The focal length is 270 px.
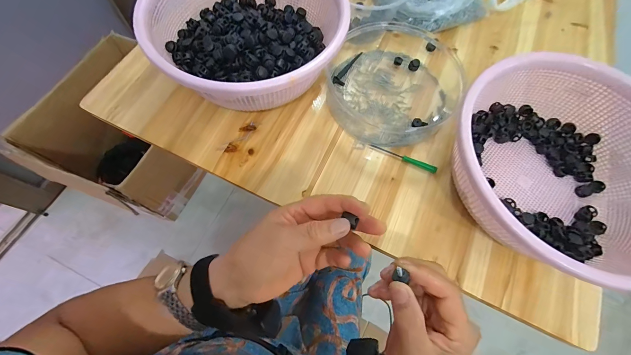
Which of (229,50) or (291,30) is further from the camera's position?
(291,30)

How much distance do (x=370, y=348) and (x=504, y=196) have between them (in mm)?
267

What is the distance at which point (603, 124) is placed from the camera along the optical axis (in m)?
0.432

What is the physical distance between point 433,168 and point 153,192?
82.6 centimetres

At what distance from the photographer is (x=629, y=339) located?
100.3 cm

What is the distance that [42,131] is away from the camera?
0.890 m

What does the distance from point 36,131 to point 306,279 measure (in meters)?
0.981

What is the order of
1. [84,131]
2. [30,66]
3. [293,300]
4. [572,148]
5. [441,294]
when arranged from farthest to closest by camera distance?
[84,131], [30,66], [293,300], [572,148], [441,294]

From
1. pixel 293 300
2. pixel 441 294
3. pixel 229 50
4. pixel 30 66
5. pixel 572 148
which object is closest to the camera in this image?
pixel 441 294

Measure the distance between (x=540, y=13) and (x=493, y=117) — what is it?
31.6cm

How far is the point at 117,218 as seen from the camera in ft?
3.600

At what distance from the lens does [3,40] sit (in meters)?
0.664

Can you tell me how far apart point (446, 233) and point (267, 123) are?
0.296 metres

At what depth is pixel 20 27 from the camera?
0.697m

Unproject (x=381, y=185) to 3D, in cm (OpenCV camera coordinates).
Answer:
(9.3, 1.1, 38.4)

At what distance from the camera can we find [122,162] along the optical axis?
1.179 metres

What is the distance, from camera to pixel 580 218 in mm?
363

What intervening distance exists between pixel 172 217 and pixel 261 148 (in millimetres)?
922

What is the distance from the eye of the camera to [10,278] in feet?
3.393

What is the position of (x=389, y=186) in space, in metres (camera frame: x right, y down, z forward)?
(0.104, 0.012, 0.384)

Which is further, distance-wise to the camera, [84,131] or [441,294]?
[84,131]

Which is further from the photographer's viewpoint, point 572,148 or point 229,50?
point 572,148

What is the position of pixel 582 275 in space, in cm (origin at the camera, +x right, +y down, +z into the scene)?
(24.9, 9.1, 25.5)
